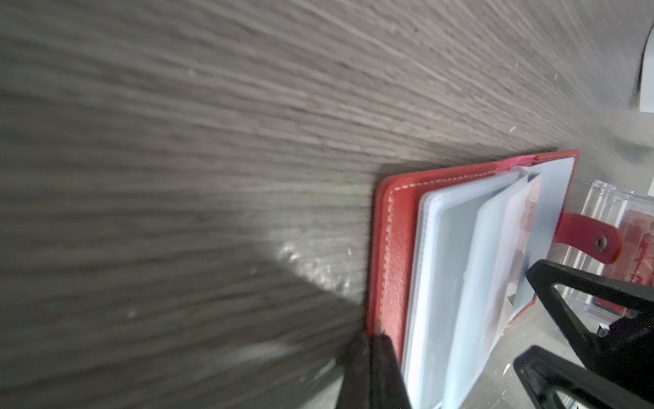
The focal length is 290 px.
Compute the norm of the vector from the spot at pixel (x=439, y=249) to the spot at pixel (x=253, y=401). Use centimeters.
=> The direct distance between the spot at pixel (x=439, y=249) and the spot at pixel (x=253, y=401) works out to 7 centimeters.
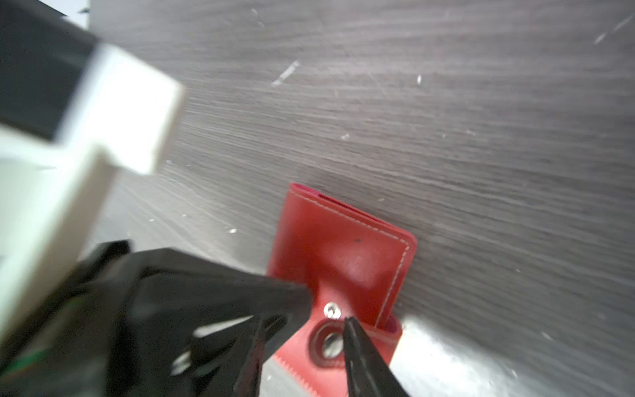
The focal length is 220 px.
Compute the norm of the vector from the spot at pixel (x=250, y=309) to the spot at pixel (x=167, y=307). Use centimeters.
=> The direct distance between the spot at pixel (x=250, y=309) and the spot at pixel (x=167, y=307) works out to 3 centimeters.
